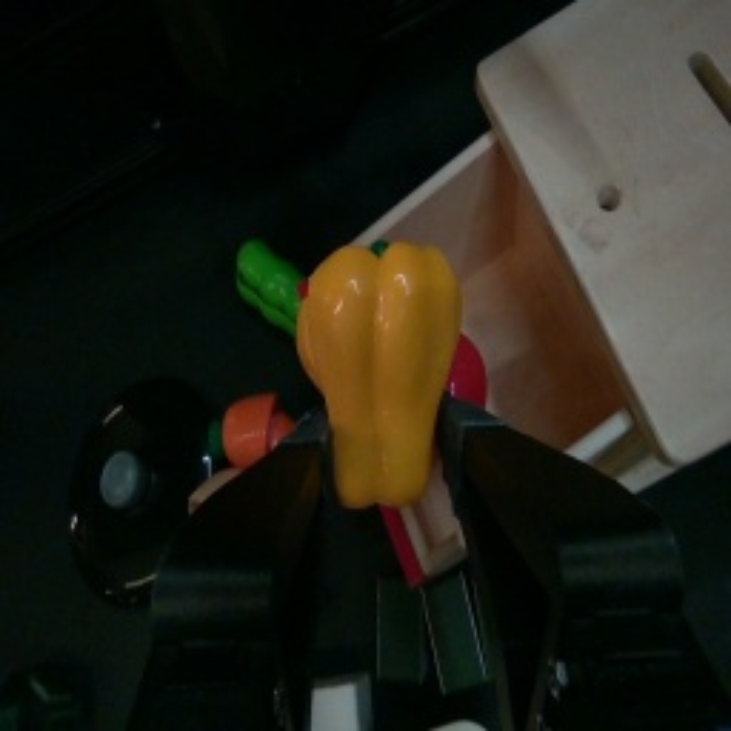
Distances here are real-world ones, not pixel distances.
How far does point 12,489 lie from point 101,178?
141 mm

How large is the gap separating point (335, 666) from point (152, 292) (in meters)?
0.18

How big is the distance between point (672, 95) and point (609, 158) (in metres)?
0.03

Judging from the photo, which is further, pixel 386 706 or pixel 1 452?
pixel 1 452

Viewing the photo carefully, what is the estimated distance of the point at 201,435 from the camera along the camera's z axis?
21.3 centimetres

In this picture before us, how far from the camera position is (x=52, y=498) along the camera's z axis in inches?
8.96

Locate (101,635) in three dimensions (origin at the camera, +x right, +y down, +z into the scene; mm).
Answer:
(-122, 94, 204)

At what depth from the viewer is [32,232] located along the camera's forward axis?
10.80 inches

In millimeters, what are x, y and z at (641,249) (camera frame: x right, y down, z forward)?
(76, -24, 124)

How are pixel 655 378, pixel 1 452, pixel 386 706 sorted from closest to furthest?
pixel 655 378 < pixel 386 706 < pixel 1 452

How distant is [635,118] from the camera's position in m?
0.14

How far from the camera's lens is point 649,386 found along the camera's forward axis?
0.374 ft

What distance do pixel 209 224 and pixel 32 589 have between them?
16.4cm

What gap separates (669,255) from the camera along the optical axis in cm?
12.2

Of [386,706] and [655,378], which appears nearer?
[655,378]

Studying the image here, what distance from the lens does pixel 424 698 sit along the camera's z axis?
167mm

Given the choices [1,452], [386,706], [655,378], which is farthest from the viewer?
[1,452]

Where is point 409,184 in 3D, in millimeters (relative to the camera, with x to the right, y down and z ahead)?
(22, -71, 236)

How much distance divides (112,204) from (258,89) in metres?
0.11

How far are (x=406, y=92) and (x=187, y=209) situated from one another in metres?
0.14

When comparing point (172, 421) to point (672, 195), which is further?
point (172, 421)

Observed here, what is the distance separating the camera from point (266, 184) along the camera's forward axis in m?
0.25

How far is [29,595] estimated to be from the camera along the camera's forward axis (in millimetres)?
216
